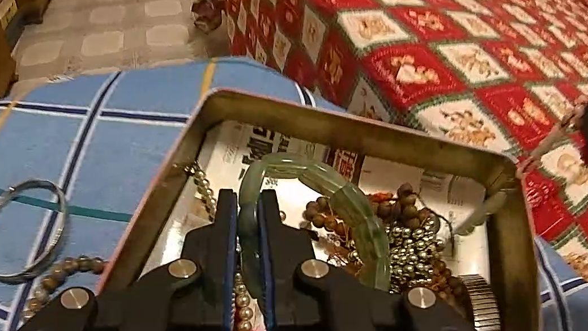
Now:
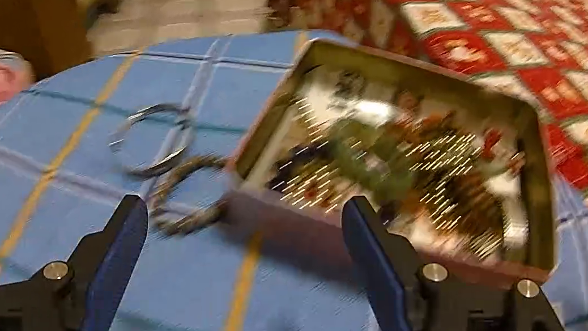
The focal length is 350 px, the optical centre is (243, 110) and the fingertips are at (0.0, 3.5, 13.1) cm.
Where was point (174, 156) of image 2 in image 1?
[47, 255]
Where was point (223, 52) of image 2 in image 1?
[112, 99]
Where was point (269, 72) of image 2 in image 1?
[165, 126]
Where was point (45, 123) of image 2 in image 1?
out of view
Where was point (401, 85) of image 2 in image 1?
[334, 140]
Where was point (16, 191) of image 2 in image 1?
out of view
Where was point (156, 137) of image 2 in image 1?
[29, 226]
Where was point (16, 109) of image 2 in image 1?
out of view
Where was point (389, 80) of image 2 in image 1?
[318, 134]
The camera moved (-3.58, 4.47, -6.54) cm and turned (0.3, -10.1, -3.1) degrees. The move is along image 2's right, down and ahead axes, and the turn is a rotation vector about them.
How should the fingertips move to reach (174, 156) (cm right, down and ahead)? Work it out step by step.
In image 1: (47, 255)
Lens distortion: too large to triangulate
Depth by eye ≈ 24.2 cm
Right of the camera = (x − centre x) × depth / focal length = (174 − 243) × 24.2 / 350 = -4.8 cm
Down from the camera = (y − centre y) × depth / focal length = (156 − 110) × 24.2 / 350 = 3.2 cm
Offset = (right, down, depth) − fingertips = (-4.8, 3.2, 24.2) − (0.0, 3.5, 13.1) = (-4.8, -0.3, 11.1) cm
Is that point where the fingertips would close? no
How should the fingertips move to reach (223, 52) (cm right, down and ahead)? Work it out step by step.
In image 1: (112, 99)
Lens distortion: too large to triangulate
Depth by eye ≈ 33.2 cm
Right of the camera = (x − centre x) × depth / focal length = (223 − 243) × 33.2 / 350 = -1.9 cm
Down from the camera = (y − centre y) × depth / focal length = (52 − 110) × 33.2 / 350 = -5.5 cm
Offset = (right, down, depth) − fingertips = (-1.9, -5.5, 33.2) − (0.0, 3.5, 13.1) = (-1.9, -9.0, 20.1) cm
Is that point where the fingertips would close? no
